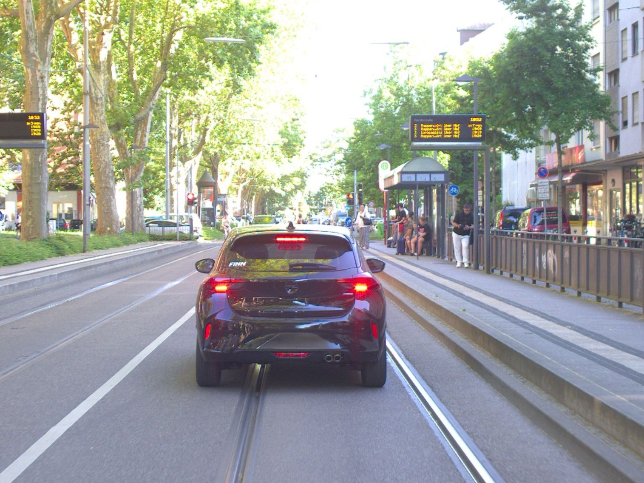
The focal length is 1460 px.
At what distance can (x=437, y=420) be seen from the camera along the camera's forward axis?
36.3ft

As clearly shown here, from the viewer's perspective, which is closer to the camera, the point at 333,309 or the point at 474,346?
the point at 333,309

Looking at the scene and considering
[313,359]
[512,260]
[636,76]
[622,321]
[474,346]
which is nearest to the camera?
[313,359]

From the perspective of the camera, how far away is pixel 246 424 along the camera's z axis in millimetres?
10833

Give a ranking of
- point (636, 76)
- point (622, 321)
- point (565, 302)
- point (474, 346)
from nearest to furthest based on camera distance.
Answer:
point (474, 346)
point (622, 321)
point (565, 302)
point (636, 76)

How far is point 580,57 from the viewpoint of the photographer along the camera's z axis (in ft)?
171

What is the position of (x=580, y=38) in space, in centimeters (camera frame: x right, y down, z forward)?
(919, -717, 5206)

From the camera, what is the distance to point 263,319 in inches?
480

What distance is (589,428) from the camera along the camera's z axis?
9.61 m

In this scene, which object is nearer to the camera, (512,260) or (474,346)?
(474,346)

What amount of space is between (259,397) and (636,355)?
3.36 meters

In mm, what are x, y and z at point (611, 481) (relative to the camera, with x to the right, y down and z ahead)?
(1625, 1339, 8226)

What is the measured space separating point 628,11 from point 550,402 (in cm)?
5397

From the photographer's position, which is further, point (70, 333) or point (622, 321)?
point (70, 333)

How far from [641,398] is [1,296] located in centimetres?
1648

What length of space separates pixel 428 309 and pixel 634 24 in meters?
42.1

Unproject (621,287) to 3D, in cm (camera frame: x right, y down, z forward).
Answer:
(419, 63, 2049)

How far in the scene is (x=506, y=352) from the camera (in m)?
14.3

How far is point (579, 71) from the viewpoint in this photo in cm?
5242

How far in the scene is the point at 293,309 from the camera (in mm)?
12073

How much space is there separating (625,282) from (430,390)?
799cm

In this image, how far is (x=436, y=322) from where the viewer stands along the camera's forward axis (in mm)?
19558

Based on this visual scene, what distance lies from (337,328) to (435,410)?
44.1 inches
